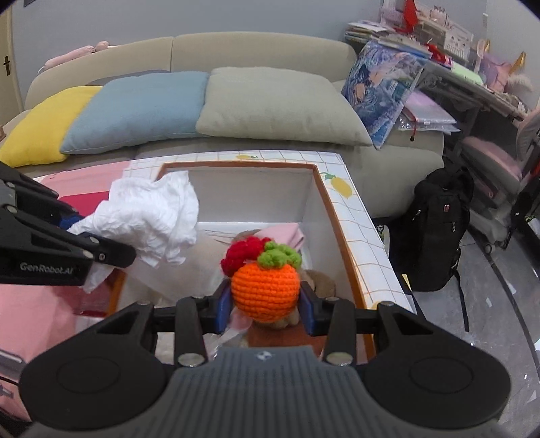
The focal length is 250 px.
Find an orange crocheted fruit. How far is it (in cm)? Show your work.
Position in the image: (265, 294)
Opposite edges: (263, 322), (266, 268)
Apparent size = √((266 − 263)² + (322 − 268)²) = 54 px
True size ≈ 2.8 cm
Distance from the camera = focal length × true size ÷ apparent size = 250 × 2.8 ÷ 54 = 13.0 cm
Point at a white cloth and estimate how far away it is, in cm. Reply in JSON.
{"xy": [152, 216], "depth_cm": 16.6}
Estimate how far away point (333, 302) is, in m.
0.10
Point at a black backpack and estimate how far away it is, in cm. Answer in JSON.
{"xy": [426, 236], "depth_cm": 66.6}
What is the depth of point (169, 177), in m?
0.20
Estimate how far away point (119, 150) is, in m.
0.59
